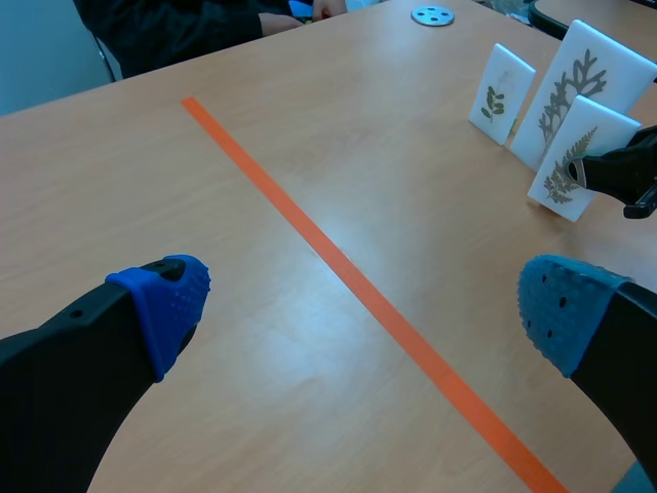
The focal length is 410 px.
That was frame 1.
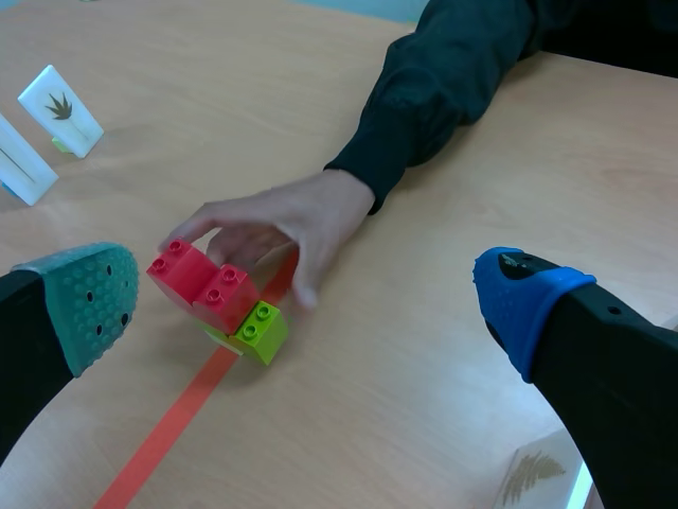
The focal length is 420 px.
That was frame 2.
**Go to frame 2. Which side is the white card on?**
left

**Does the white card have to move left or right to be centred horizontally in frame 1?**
left

